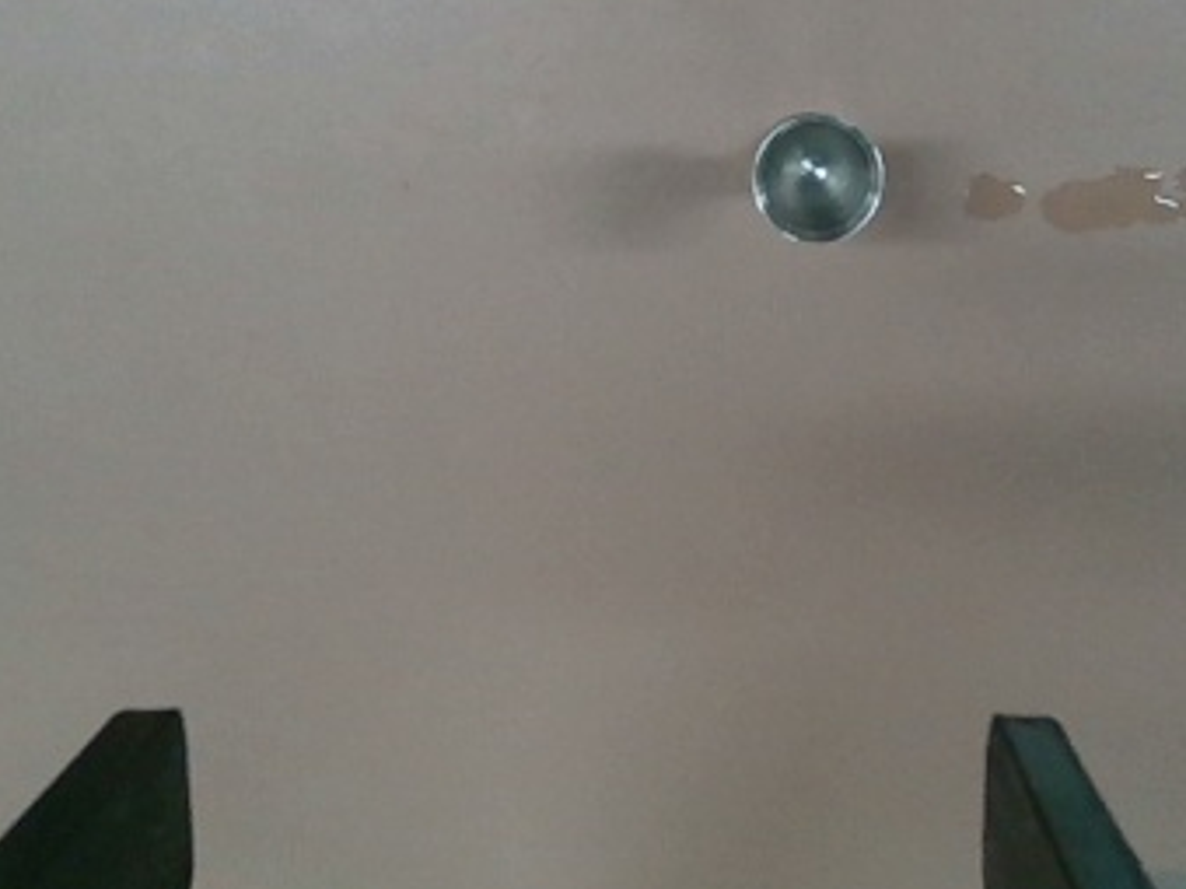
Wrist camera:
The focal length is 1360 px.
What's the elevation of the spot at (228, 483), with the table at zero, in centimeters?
0.0
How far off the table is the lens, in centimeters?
61.2
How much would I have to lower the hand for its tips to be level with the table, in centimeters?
45.9
